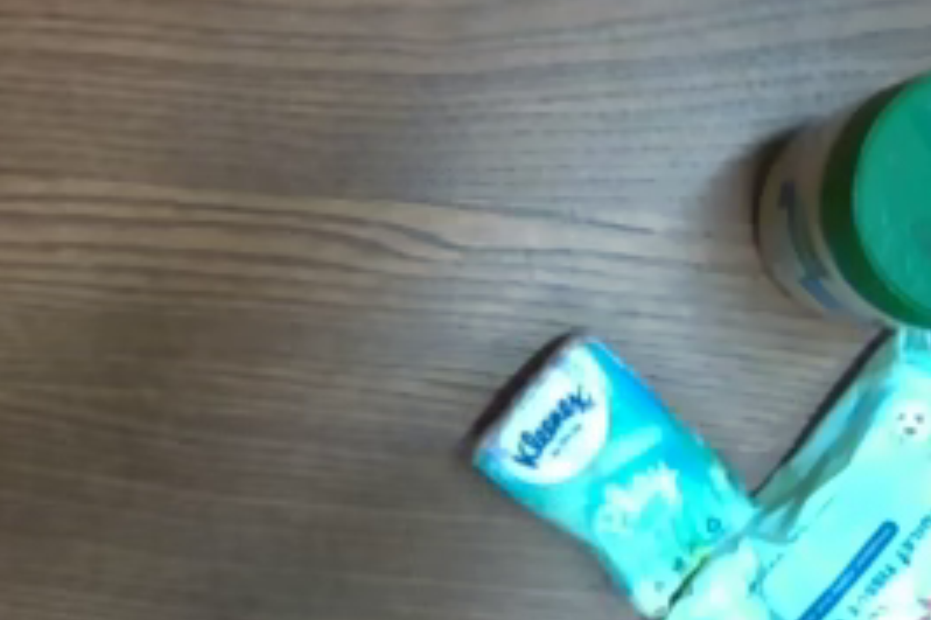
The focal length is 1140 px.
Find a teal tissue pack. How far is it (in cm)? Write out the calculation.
Location: (586, 450)
Edge pixels: (519, 385), (701, 560)
Apparent size = √((701 - 519)² + (560 - 385)²) = 252 px
Physical size ≈ 7.3 cm
Depth = focal length × physical size / apparent size = 1140 × 7.3 / 252 = 33.0 cm
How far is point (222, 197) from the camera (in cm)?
36.3
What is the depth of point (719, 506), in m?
0.33
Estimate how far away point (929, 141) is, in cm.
27.1
